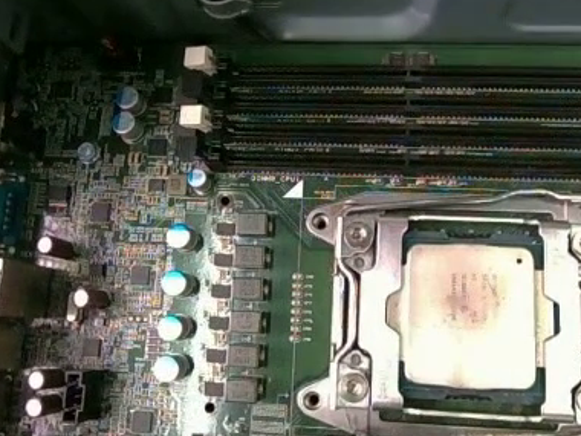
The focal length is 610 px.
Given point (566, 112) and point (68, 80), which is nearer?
point (566, 112)

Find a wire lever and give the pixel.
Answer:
(482, 198)

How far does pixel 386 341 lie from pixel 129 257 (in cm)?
8.8

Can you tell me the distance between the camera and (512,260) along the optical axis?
179mm

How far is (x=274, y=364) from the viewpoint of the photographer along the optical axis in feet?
0.627

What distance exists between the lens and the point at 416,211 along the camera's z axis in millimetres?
191

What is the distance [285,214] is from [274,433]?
6.8cm

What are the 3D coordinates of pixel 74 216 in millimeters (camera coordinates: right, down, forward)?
(-73, -1, 209)

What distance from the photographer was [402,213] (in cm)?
19.1

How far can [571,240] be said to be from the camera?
0.180 m

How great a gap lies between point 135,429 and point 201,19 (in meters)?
0.134

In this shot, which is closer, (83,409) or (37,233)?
(83,409)

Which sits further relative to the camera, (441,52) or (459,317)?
(441,52)

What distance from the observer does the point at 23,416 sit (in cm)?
19.8

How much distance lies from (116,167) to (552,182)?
145 millimetres

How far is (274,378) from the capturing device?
0.624 feet

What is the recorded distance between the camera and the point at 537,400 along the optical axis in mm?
175

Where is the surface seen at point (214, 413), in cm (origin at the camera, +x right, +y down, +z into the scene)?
(-2.3, 6.1, 19.1)
